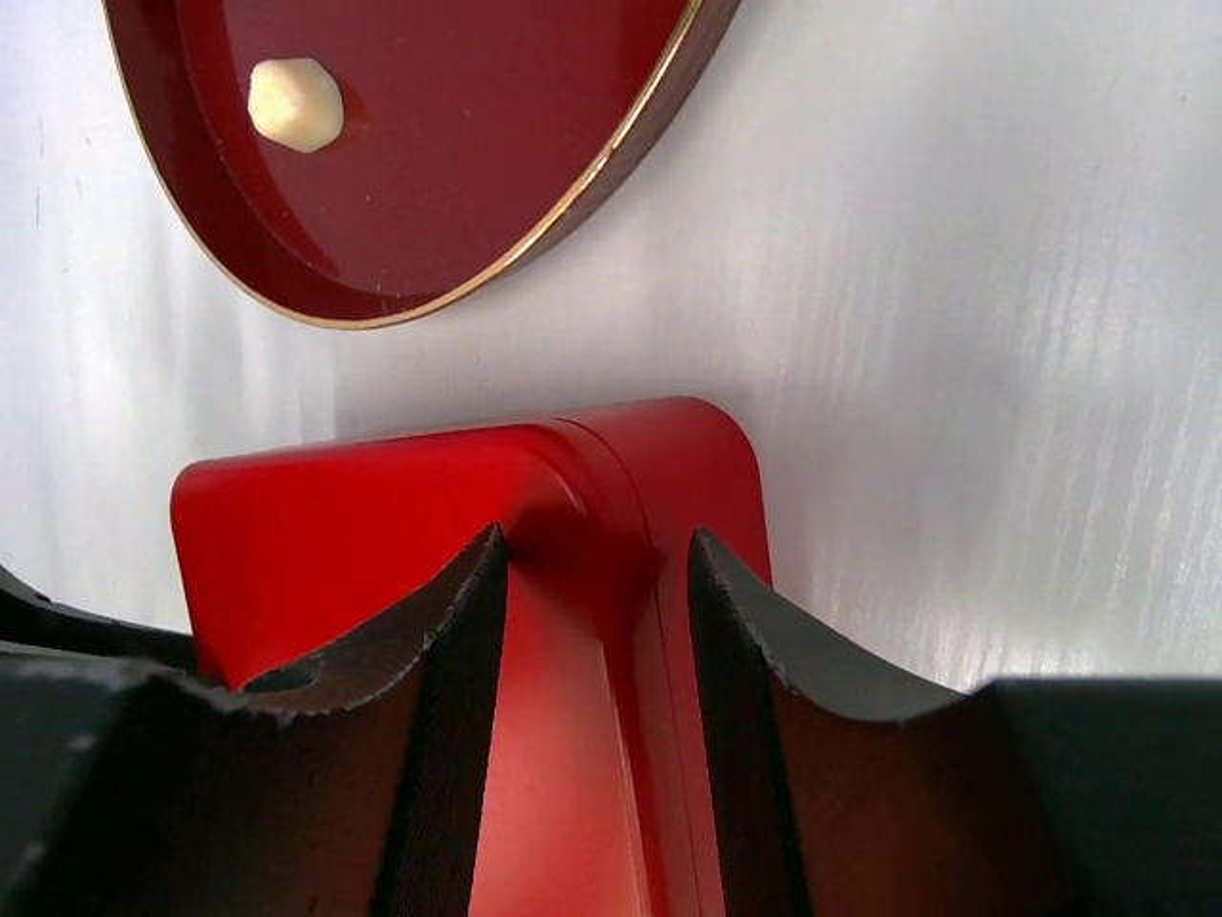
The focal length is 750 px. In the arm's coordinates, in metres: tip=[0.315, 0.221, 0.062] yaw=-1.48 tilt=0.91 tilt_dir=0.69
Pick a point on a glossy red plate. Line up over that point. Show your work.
Glossy red plate: at (499, 115)
Spot straight below the gripper: (599, 547)
Error right in the image ≈ -0.073 m
Error up in the image ≈ 0.104 m
Image right, in the arm's axes = (cos(yaw), sin(yaw)) = (cos(-1.48), sin(-1.48)) = (0.091, -0.996)
Image up, in the arm's axes = (-sin(yaw), cos(yaw)) = (0.996, 0.091)
Move = error right × image right + error up × image up = -0.073 × (0.091, -0.996) + 0.104 × (0.996, 0.091) = (0.097, 0.082) m
New position = tip + move = (0.315, 0.221) + (0.097, 0.082) = (0.412, 0.303) m
Distance to move = √(0.097² + 0.082²) = 0.127 m
Lined up to begin with (within 0.02 m)? 0.127 ≥ 0.02, so no
